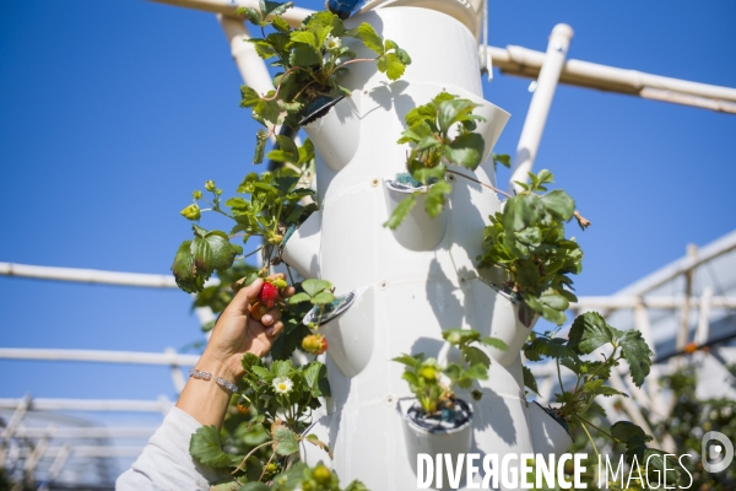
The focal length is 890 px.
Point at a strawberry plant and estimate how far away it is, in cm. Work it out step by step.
Position in the image: (596, 381)
Endpoints: (569, 332), (670, 481)
Apparent size = √((670 − 569)² + (481 − 332)²) = 180 px
True size ≈ 22.1 cm
Distance = focal length × true size ÷ apparent size = 890 × 22.1 ÷ 180 = 109.3 cm
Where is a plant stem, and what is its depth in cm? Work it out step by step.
Position in the image: (480, 183)
Endpoints: (448, 170), (512, 197)
Apparent size = √((512 − 448)² + (197 − 170)²) = 69 px
True size ≈ 8.4 cm
Distance = focal length × true size ÷ apparent size = 890 × 8.4 ÷ 69 = 108.3 cm
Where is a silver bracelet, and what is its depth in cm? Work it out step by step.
Position in the image: (216, 379)
Endpoints: (189, 371), (237, 388)
Apparent size = √((237 − 189)² + (388 − 371)²) = 51 px
True size ≈ 6.5 cm
Distance = focal length × true size ÷ apparent size = 890 × 6.5 ÷ 51 = 113.4 cm
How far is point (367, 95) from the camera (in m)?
1.119
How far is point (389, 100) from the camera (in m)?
1.111
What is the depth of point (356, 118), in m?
1.109
